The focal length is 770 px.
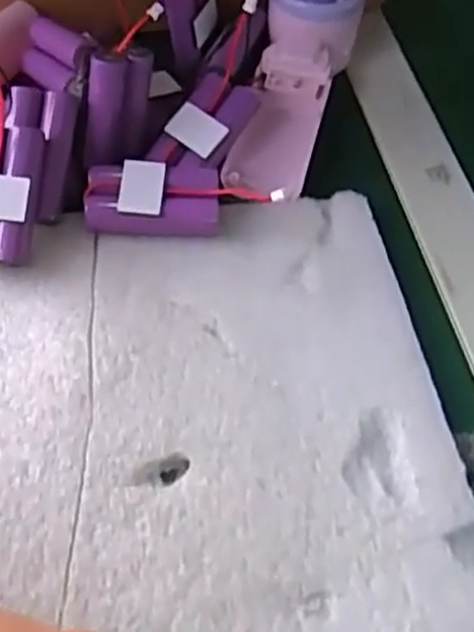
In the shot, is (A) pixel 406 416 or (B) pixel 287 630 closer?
(B) pixel 287 630

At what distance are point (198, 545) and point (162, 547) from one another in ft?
0.044

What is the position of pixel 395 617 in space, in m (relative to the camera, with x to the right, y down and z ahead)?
(0.053, 0.103, 0.296)

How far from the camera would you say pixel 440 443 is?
332 millimetres

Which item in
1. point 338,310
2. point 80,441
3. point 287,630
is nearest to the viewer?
point 287,630

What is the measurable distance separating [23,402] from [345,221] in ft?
0.592

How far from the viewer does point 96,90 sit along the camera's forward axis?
0.373m

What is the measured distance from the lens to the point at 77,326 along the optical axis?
0.346 meters

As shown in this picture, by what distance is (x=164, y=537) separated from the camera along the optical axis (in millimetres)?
306

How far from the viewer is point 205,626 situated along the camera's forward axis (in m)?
0.291

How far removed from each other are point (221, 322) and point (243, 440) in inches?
2.17

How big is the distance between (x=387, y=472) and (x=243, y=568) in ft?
0.231

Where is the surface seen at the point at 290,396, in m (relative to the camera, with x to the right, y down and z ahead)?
(0.021, 0.033, 0.342)

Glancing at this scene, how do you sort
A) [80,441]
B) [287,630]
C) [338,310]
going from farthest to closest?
1. [338,310]
2. [80,441]
3. [287,630]

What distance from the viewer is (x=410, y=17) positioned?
73.3cm

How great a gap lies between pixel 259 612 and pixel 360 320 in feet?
0.426

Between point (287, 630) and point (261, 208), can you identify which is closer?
point (287, 630)

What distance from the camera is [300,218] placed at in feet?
1.294

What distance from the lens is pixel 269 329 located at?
35.6 cm

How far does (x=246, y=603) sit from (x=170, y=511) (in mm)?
42

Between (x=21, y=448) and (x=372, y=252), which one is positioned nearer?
(x=21, y=448)

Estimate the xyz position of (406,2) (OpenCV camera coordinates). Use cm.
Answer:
(16.5, -30.5, 73.4)

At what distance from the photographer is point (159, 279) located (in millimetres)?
367
